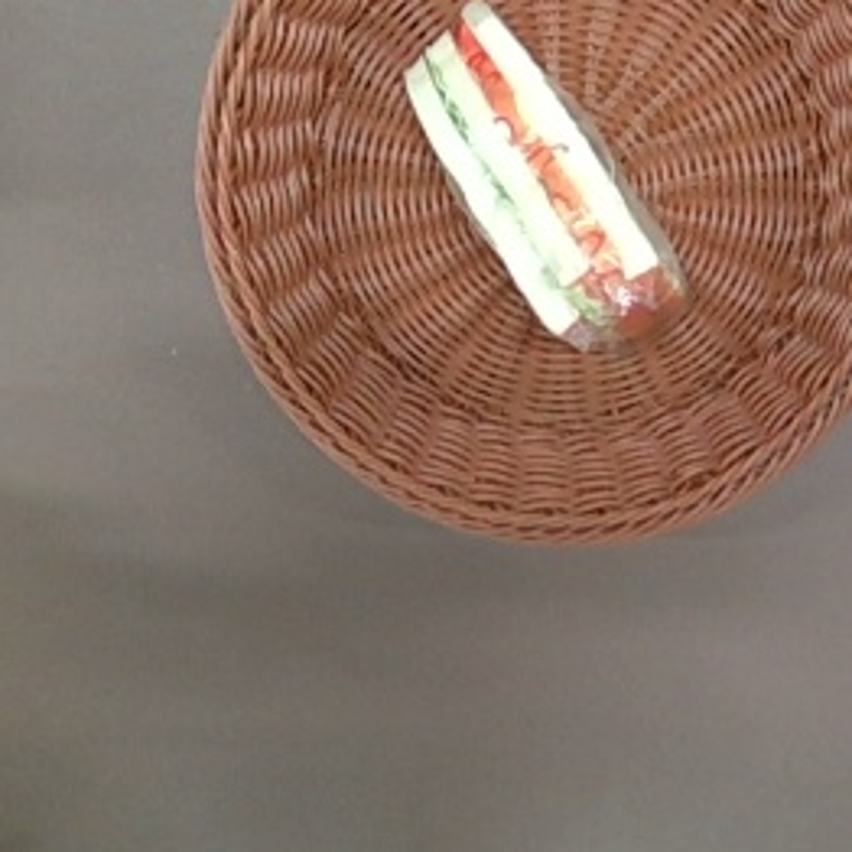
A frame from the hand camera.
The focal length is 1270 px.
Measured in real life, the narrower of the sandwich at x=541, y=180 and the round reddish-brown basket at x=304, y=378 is the sandwich.
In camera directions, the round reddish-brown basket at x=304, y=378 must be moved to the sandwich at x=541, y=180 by 4.1 inches right, 2.6 inches up and 2.9 inches back.
